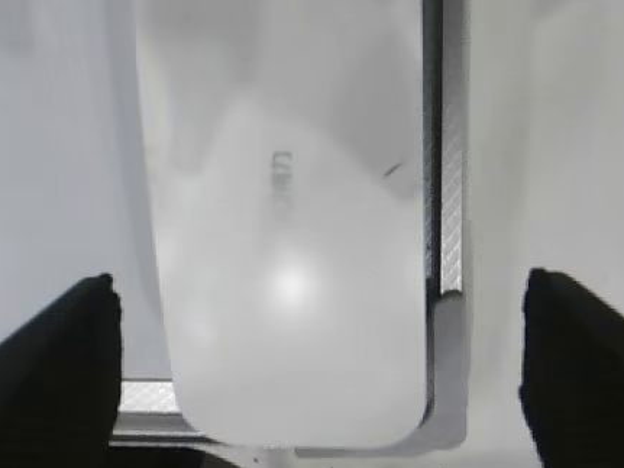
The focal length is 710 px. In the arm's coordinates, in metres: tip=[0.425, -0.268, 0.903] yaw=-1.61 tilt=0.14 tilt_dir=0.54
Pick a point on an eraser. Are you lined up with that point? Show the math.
Eraser: pixel (278, 152)
Going straight down, the gripper lands at: (327, 234)
Error right in the image ≈ -0.011 m
Error up in the image ≈ 0.019 m
Image right, in the arm's axes = (cos(yaw), sin(yaw)) = (cos(-1.61), sin(-1.61)) = (-0.039, -0.999)
Image up, in the arm's axes = (-sin(yaw), cos(yaw)) = (0.999, -0.039)
Move = error right * image right + error up * image up = -0.011 * (-0.039, -0.999) + 0.019 * (0.999, -0.039) = (0.019, 0.010) m
Target = tip + move = (0.425, -0.268) + (0.019, 0.010) = (0.444, -0.258) m
Distance to move = sqrt(0.019^2 + 0.010^2) = 0.021 m
Lined up (within 0.02 m)? 0.021 >= 0.02, so no
